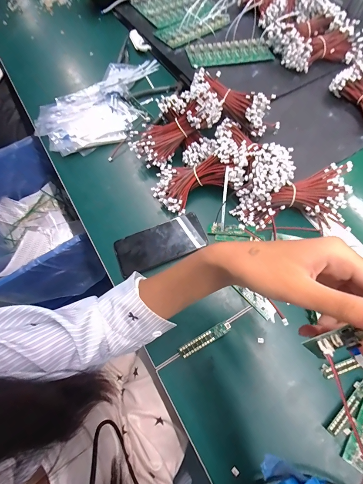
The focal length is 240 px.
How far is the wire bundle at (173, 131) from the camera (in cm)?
46.5
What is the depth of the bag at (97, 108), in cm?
55.8
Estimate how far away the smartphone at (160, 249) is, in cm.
42.9
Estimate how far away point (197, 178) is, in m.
0.418
